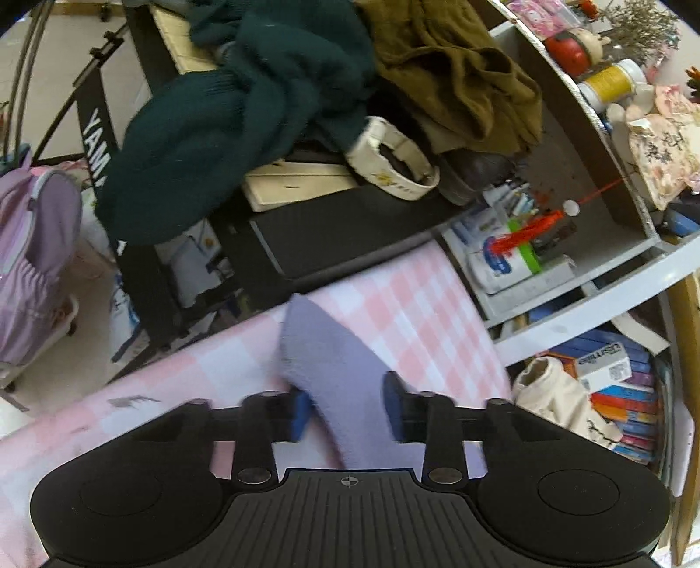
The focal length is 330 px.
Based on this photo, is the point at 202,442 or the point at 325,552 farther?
the point at 202,442

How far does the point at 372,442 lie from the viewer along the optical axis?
148 millimetres

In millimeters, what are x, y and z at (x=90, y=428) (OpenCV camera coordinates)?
(-89, 44, 79)

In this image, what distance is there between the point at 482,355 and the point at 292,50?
359 millimetres

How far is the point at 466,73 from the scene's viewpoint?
0.20m

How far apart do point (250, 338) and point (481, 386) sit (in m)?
0.27

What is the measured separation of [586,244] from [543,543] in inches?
24.01

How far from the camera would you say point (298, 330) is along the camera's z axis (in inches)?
6.39

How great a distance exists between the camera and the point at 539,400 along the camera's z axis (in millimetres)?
353

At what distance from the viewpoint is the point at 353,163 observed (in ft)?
0.78

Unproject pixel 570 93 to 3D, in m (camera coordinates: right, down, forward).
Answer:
(0.309, -0.294, 0.313)

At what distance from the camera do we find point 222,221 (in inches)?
7.28

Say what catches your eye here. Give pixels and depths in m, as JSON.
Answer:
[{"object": "lilac sleeve", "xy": [332, 362], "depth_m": 0.162}]

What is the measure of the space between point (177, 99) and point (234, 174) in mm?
74

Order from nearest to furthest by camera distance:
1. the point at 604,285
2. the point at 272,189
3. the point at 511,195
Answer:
the point at 272,189, the point at 604,285, the point at 511,195

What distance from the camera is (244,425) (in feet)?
0.26

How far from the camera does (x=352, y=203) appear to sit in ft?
0.74

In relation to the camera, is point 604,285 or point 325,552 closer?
point 325,552
